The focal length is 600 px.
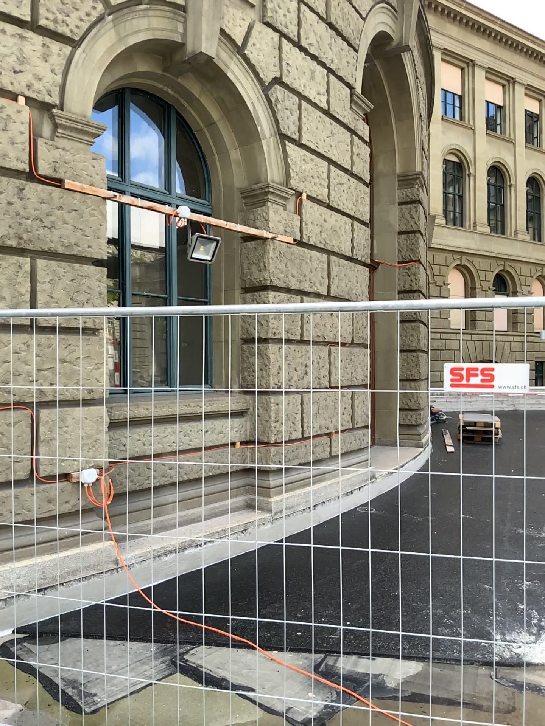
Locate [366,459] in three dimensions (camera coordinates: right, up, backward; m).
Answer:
(0.35, -0.38, -2.30)

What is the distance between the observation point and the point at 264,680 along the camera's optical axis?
323cm

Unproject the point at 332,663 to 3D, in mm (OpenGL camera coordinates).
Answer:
(316, -1635, -3262)

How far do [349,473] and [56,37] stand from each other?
3.76m

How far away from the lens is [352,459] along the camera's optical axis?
231 cm

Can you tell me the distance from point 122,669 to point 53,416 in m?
1.64

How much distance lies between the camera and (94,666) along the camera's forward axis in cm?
339

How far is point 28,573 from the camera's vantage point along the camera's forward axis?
394cm

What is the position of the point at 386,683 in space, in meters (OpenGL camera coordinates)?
(0.60, -1.71, -3.20)

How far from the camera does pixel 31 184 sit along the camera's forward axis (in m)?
3.99

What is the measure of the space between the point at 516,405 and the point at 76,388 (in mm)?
3037

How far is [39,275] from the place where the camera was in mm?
4051

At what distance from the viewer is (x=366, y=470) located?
2.25 metres

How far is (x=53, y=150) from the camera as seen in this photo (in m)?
4.14

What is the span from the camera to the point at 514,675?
307 cm
